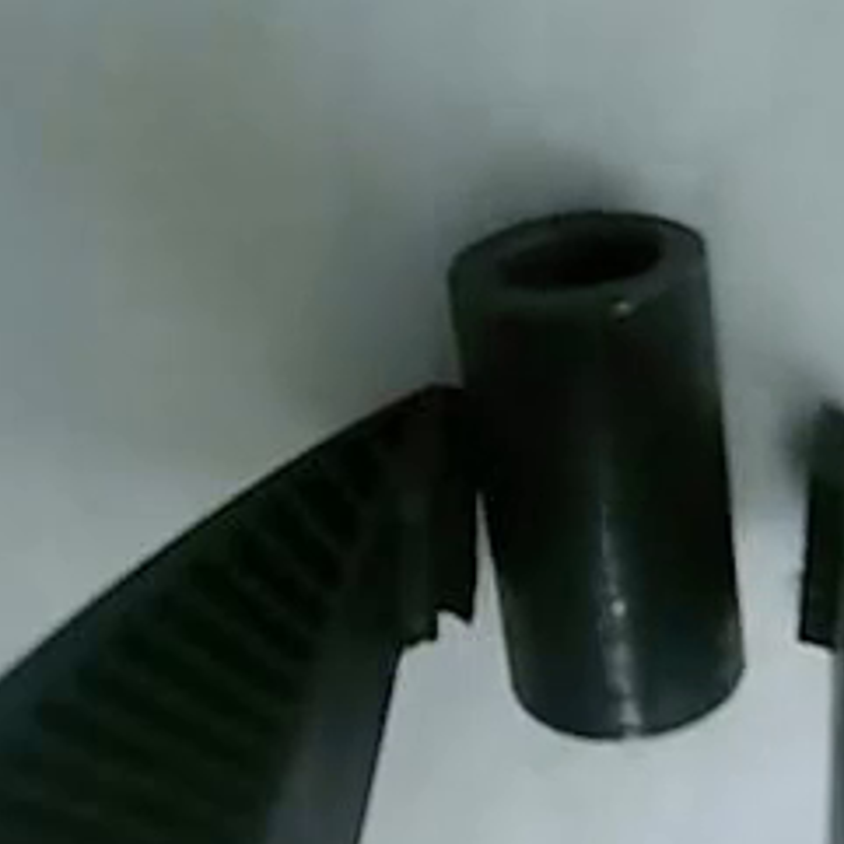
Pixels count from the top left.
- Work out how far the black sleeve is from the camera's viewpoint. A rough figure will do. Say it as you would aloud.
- one hundred twenty-two millimetres
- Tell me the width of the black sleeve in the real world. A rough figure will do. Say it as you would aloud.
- twenty millimetres
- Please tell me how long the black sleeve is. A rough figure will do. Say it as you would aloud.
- forty-four millimetres
